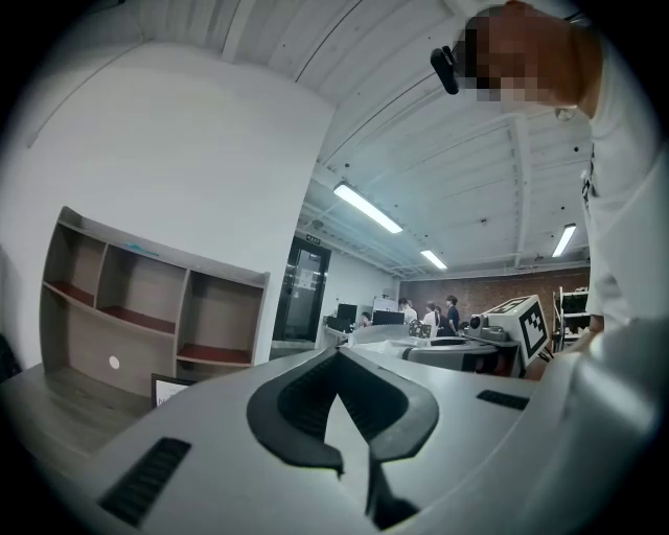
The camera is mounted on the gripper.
How much distance separates the camera from the surface at (350, 172)?
[A] 1855 millimeters [B] 698 millimeters [C] 1138 millimeters [D] 428 millimeters
[A]
For the surface at (228, 347) and the surface at (321, 148), which is farther from the camera?
[A] the surface at (321, 148) [B] the surface at (228, 347)
[A]
Distance from camera: which is greater, the surface at (346, 195) or the surface at (223, 317)?
[A] the surface at (346, 195) [B] the surface at (223, 317)
[A]
I'd like the distance from the camera to the surface at (299, 165).
[A] 471 millimeters [B] 802 millimeters
[B]
